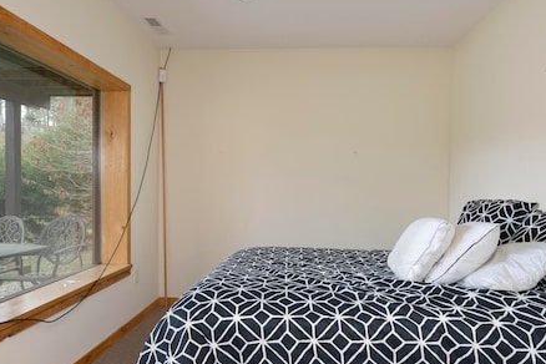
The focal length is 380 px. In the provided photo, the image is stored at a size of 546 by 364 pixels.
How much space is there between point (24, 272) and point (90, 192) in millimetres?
818

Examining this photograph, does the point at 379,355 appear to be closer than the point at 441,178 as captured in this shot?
Yes

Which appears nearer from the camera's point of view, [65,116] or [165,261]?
[65,116]

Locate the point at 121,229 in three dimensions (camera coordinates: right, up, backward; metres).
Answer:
(-1.15, -0.37, -2.93)

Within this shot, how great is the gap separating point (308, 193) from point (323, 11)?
1532 mm

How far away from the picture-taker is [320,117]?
354 cm

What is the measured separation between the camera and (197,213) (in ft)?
11.8

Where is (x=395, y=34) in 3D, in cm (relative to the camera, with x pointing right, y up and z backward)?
(101, 121, -315)

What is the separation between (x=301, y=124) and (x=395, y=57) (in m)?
1.04

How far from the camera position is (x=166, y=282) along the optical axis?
140 inches

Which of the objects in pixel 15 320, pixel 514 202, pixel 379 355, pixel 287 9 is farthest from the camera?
pixel 287 9

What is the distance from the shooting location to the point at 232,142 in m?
3.58

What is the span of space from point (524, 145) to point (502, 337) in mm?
1447

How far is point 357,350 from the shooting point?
4.74ft

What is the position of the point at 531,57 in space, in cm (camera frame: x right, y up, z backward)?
(155, 74, -230)

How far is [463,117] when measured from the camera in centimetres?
323

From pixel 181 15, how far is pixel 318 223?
6.76 feet

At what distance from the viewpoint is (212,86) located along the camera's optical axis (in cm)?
359

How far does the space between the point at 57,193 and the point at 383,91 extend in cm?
274

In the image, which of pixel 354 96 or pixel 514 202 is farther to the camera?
pixel 354 96

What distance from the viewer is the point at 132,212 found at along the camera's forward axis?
306 centimetres

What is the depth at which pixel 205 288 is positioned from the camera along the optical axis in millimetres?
1658

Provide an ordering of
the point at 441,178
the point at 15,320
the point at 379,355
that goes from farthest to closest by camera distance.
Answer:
the point at 441,178
the point at 15,320
the point at 379,355
